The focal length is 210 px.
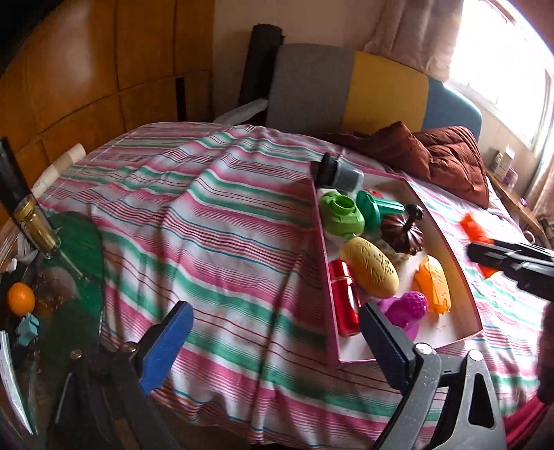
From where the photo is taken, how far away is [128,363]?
0.055 metres

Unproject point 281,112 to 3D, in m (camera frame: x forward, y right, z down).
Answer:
(0.915, 0.032, -0.643)

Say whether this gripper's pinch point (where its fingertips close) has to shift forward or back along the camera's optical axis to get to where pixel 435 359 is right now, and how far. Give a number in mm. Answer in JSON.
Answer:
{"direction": "back", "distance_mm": 76}

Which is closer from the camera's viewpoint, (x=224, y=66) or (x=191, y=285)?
(x=191, y=285)

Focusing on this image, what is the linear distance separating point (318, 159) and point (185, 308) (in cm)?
38.6

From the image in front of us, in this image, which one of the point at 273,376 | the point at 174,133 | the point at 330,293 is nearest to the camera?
the point at 273,376

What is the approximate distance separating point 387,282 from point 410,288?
0.194ft

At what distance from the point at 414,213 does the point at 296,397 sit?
222mm

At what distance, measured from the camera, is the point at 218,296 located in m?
0.195

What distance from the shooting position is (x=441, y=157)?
1.430 feet

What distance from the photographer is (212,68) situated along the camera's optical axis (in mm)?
1007

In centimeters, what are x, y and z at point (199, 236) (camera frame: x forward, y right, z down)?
(24.9, -9.3, -0.7)

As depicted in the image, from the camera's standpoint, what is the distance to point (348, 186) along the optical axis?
0.301 meters

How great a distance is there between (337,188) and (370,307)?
248 mm

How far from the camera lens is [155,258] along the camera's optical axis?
21.4 centimetres

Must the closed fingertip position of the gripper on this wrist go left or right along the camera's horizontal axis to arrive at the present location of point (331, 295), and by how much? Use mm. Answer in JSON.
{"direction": "right", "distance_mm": 46}

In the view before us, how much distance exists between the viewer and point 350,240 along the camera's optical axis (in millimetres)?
220

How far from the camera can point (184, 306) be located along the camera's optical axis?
0.324 ft

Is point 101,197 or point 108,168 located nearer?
point 101,197

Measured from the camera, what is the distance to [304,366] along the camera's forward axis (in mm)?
152

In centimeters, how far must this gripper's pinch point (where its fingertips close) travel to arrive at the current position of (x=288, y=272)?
9.0

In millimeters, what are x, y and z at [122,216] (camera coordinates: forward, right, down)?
(267, -237, -39)

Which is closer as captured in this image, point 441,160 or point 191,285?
point 191,285

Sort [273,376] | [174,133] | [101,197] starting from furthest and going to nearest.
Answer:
[174,133] > [101,197] > [273,376]

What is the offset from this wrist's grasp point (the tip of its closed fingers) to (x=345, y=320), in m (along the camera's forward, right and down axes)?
(0.029, 0.058, 0.030)

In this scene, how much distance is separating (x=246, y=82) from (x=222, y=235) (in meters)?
1.086

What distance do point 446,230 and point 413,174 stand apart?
0.186 m
